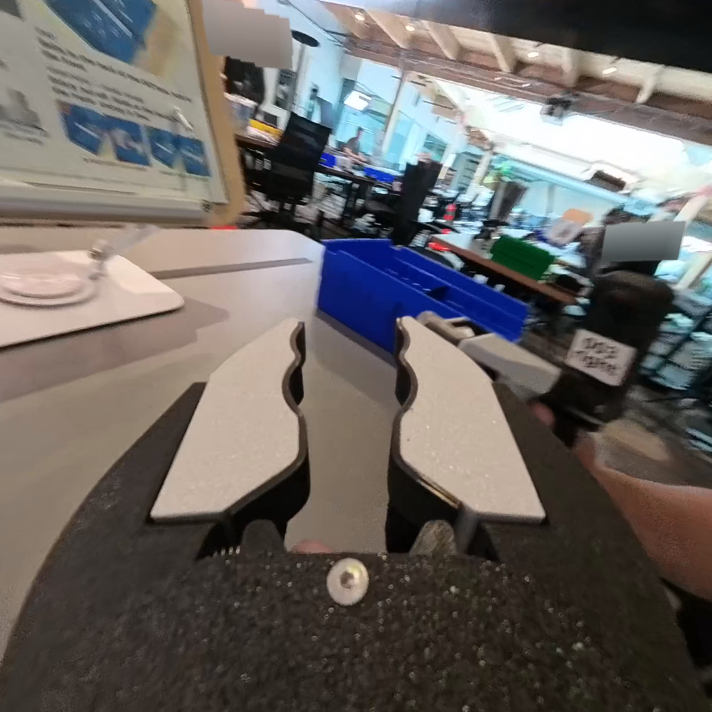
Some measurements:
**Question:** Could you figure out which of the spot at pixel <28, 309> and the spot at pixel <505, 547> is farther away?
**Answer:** the spot at pixel <28, 309>

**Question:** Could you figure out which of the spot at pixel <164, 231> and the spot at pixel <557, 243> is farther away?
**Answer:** the spot at pixel <557, 243>

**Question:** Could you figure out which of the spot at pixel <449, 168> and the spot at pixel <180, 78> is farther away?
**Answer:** the spot at pixel <449, 168>

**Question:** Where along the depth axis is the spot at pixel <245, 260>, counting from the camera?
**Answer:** approx. 603 millimeters

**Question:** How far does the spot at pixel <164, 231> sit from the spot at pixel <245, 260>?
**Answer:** approx. 149 millimeters

